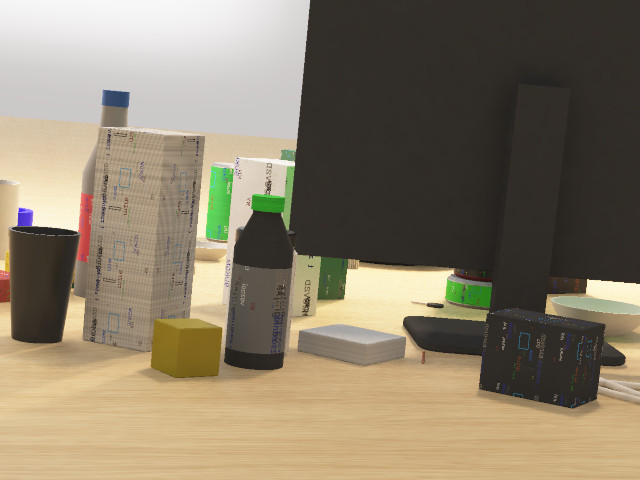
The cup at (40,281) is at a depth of 131 cm.
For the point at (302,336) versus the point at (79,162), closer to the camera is the point at (302,336).
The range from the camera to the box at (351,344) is 137 cm.
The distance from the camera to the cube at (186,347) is 123 cm.
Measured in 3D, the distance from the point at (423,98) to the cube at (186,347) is 44 cm.
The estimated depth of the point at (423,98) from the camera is 152 cm.
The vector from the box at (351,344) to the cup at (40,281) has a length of 30 cm.
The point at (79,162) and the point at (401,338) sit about 243 cm from each other.
